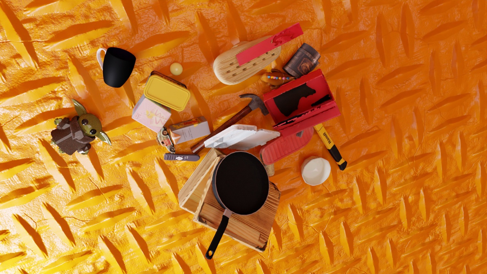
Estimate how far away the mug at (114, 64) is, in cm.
103.7
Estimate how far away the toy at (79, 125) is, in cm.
107.4
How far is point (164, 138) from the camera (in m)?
1.14
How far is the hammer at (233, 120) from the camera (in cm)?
121.2
